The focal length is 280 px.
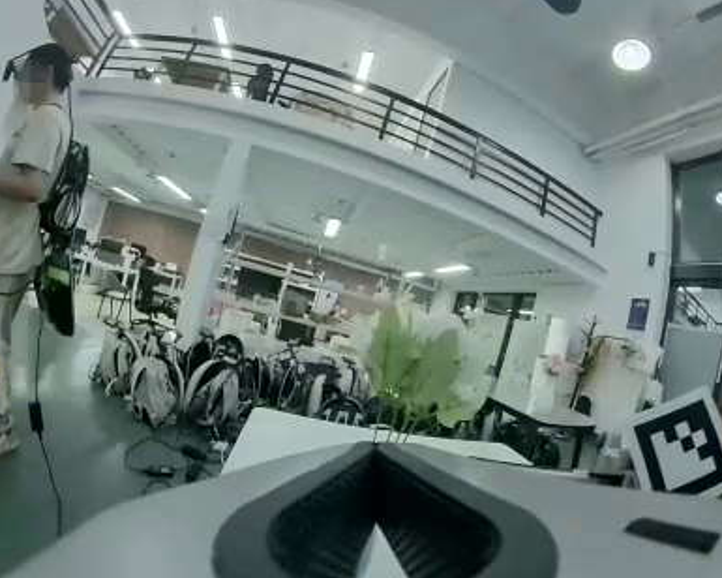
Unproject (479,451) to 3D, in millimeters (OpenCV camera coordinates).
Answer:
(310, 425, 643)

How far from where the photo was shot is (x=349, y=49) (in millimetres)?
4376

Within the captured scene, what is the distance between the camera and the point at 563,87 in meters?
3.40

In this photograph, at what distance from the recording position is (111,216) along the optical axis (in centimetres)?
566.3

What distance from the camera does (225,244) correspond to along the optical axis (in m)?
2.65

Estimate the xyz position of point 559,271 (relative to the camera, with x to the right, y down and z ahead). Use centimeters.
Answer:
(298.2, -30.5, 374.2)

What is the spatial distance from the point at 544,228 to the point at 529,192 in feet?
2.08

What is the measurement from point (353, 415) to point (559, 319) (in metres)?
3.85

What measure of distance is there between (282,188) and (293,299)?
1.92 m

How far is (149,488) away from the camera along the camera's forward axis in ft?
2.97

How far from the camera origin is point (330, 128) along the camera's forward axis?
274.2 centimetres

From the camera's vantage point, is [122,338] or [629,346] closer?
[122,338]

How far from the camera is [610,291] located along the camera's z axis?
132.63 inches

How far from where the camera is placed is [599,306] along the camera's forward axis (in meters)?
3.49

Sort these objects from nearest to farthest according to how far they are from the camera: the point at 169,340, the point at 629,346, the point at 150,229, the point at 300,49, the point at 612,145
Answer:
the point at 169,340, the point at 629,346, the point at 612,145, the point at 300,49, the point at 150,229

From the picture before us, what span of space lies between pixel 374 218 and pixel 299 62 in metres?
2.33

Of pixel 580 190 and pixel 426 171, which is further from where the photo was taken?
pixel 580 190

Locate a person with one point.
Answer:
[17,241]
